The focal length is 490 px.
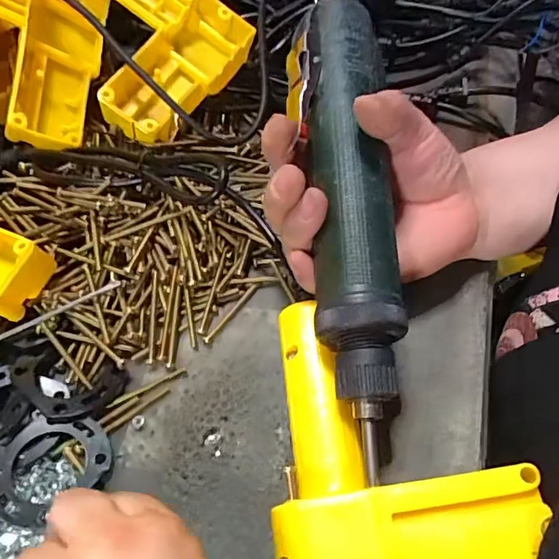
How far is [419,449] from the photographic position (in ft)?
0.806

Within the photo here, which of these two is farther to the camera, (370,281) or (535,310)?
(535,310)

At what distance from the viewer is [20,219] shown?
0.330 metres

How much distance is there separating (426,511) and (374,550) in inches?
1.04

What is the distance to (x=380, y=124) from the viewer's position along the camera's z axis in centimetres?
22.3

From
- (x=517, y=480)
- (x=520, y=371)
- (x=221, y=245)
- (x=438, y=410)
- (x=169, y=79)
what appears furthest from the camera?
(x=169, y=79)

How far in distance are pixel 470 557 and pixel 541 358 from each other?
99mm

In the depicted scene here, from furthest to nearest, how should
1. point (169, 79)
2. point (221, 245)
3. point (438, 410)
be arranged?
point (169, 79), point (221, 245), point (438, 410)

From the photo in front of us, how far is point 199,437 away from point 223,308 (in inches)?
3.26

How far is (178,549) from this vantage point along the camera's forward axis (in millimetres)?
177

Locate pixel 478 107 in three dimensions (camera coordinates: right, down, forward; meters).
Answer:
(0.159, -0.134, 0.390)

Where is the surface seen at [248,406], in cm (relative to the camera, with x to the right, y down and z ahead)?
(-1.6, 7.2, 26.4)

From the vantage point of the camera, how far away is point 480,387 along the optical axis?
0.845 ft

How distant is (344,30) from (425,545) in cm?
24.7

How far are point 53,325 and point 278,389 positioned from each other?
0.437ft

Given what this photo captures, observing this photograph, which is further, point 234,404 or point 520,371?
point 234,404

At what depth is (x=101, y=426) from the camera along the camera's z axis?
10.52 inches

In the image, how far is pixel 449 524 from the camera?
180 millimetres

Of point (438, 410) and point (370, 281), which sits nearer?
point (370, 281)

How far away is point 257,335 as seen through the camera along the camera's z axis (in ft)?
0.951

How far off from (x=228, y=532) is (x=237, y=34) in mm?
333

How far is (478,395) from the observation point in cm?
25.6

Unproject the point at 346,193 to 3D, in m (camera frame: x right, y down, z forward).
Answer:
(0.032, -0.038, 0.227)
